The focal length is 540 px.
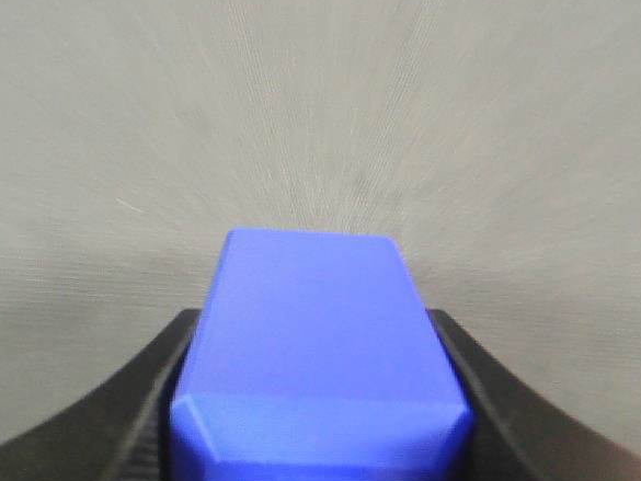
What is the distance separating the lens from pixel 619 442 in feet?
0.962

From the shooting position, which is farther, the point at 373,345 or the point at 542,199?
the point at 542,199

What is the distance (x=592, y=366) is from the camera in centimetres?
29.2

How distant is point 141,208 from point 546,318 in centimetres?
21.9

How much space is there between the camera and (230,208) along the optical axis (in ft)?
0.929

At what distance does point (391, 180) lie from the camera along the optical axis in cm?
28.6

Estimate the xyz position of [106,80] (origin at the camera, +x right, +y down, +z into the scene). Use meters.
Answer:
(-0.111, -0.083, 0.279)

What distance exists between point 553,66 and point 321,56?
12.4 cm

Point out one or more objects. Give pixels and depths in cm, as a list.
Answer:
- grey conveyor (293, 100): 28.4 cm

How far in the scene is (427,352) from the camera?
95 mm

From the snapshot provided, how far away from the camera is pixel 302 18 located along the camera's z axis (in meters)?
0.283

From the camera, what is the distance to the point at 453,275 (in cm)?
28.8

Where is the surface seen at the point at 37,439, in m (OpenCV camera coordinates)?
(-0.038, 0.027, 0.074)

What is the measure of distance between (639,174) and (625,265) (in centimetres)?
4.9

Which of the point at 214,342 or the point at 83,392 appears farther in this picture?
the point at 83,392

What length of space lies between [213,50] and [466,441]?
25.0 cm

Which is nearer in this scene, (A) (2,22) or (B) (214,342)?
(B) (214,342)

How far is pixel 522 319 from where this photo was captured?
0.290 metres
